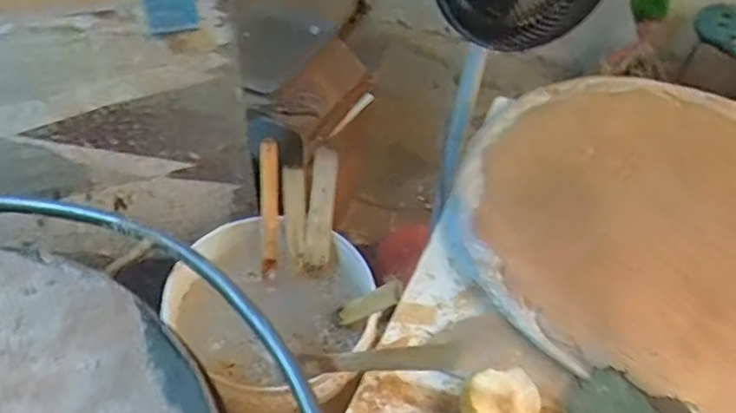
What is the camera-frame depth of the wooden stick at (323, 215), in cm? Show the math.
Edge pixels: (326, 146), (316, 268)
Real size across the line of sight ~ 17.9 cm
Size in pixels = sqrt((326 - 316)**2 + (268 - 146)**2) = 122 px
Focal length ~ 600 px
Distance from the camera = focal length * real size / size in pixels = 600 * 17.9 / 122 = 88.0 cm
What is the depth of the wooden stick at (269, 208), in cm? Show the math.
Edge pixels: (269, 138), (268, 277)
Real size across the line of sight ~ 20.6 cm
Size in pixels = sqrt((269 - 268)**2 + (277 - 138)**2) = 139 px
Distance from the camera = focal length * real size / size in pixels = 600 * 20.6 / 139 = 88.9 cm
